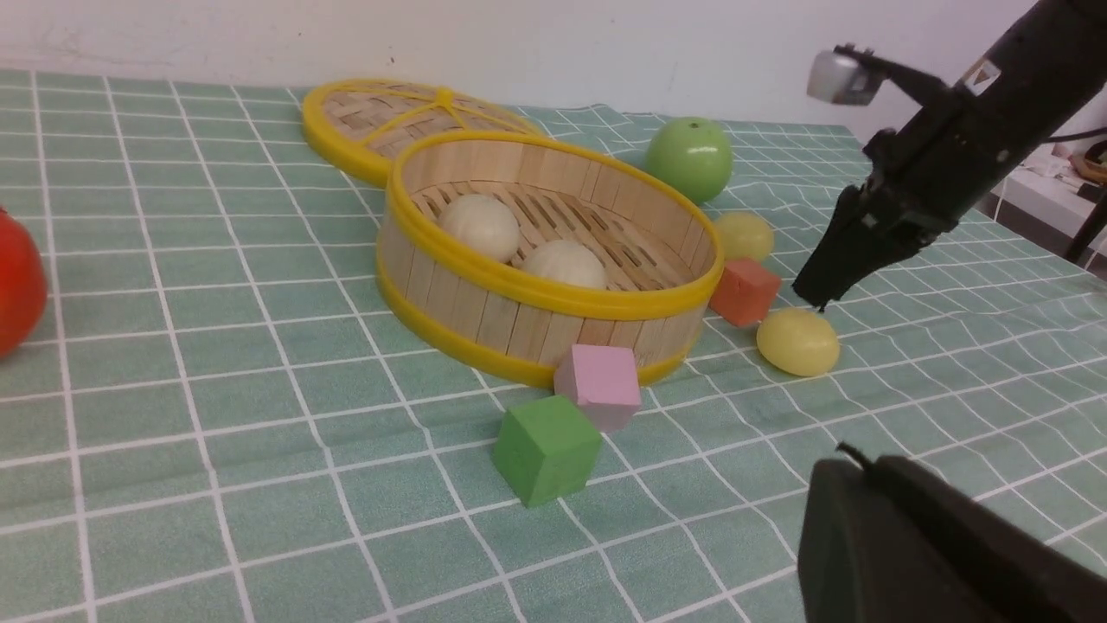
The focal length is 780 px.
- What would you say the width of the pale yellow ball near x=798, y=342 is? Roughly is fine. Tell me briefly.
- Best guess: 5 cm.
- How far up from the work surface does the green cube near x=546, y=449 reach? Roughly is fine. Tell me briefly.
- It's 3 cm tall.
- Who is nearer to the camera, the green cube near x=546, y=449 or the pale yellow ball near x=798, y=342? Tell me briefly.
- Looks like the green cube.
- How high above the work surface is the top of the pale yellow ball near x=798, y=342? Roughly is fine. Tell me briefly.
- It reaches 4 cm.
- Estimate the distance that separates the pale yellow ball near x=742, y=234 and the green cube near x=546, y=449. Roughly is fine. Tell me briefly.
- 35 cm
